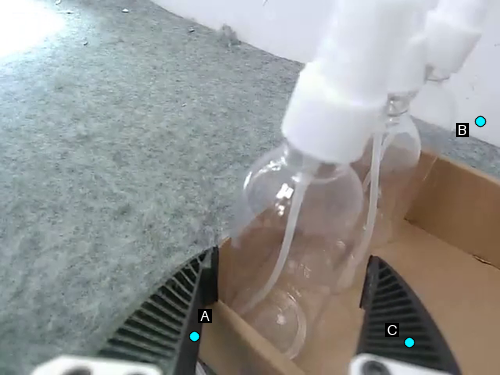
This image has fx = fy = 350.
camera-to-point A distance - 3.9 in
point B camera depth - 15.3 in
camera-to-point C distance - 3.2 in
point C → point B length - 15.2 in
